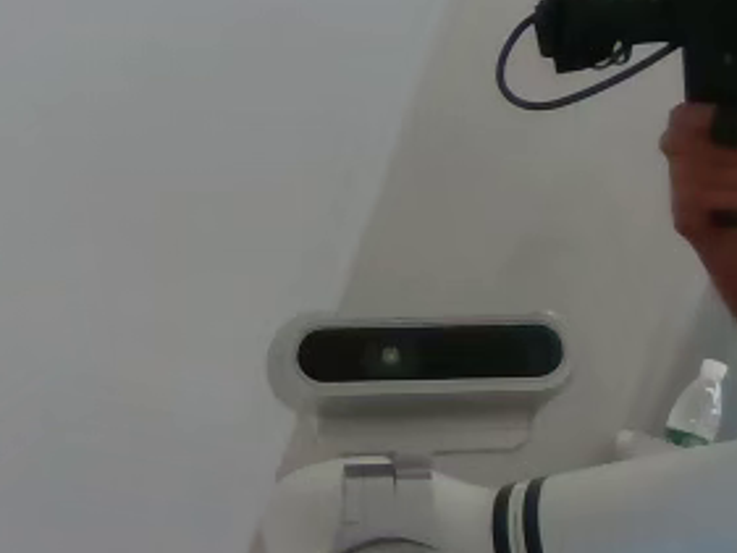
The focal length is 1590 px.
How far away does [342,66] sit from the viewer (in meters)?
0.96

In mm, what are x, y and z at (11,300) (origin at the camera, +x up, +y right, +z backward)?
(-14, -208, -921)

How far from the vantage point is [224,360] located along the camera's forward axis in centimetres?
94.5

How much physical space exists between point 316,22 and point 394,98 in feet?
0.21

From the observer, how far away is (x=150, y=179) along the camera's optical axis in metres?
0.94

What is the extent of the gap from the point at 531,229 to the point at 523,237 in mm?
14

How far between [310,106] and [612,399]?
1.10 m

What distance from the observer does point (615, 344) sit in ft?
6.49

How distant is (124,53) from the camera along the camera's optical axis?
937 mm

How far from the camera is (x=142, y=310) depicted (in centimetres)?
93.6

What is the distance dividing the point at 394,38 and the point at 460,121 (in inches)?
38.08

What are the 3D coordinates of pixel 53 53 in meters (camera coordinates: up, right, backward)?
(0.131, -0.184, -0.929)

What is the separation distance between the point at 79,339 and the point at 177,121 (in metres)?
0.14

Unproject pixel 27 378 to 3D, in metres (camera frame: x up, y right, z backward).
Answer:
(-0.060, -0.199, -0.921)

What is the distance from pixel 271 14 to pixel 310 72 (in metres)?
0.04

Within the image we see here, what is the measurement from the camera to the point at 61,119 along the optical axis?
929 mm

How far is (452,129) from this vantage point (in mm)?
1930

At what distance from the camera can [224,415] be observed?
0.94 m
